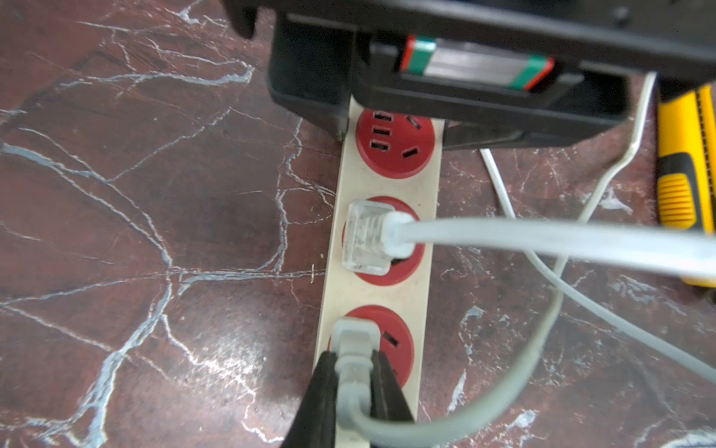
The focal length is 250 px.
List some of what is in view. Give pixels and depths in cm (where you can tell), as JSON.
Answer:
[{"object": "clear plug", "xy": [368, 236]}, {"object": "cream power strip", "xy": [377, 295], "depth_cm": 10.9}, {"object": "grey plug", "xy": [355, 340], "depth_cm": 9.3}]

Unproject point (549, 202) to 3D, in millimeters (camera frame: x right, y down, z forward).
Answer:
(127, -12, 162)

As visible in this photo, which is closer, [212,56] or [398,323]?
[398,323]

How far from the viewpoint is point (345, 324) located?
100mm

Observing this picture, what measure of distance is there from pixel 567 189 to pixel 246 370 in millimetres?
218

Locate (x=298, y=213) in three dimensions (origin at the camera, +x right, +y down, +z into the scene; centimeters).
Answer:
(-2.9, -0.4, 13.7)

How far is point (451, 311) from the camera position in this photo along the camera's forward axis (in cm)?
14.5

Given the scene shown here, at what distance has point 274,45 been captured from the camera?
2.67 inches

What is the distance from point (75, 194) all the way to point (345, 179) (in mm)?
133

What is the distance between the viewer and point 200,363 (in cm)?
12.4

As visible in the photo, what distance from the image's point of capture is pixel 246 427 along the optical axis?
0.124m

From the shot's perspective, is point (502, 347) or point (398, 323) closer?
point (398, 323)

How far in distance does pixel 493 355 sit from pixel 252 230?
153 mm

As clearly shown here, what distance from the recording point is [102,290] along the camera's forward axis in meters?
0.120

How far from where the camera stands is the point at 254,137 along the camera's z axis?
5.42 inches

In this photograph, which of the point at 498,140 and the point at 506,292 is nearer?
the point at 498,140

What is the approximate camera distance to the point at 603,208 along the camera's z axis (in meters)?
0.167

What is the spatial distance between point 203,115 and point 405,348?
0.148 m
